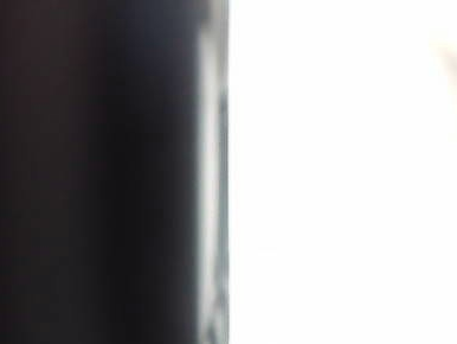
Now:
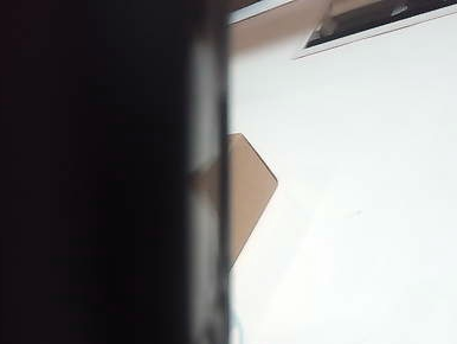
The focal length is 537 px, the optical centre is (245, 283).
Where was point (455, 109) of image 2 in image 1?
out of view
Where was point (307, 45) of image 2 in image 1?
out of view
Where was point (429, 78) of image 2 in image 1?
out of view
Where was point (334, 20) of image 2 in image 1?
out of view
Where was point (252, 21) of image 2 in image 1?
out of view
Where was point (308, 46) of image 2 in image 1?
out of view
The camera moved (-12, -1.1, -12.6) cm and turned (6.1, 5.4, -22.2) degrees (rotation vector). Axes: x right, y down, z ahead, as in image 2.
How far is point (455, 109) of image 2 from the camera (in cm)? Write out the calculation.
In image 1: out of view, so can't triangulate
Depth by eye ≈ 44.5 cm
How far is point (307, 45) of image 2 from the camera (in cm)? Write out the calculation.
In image 1: out of view, so can't triangulate
Depth by eye ≈ 68.0 cm
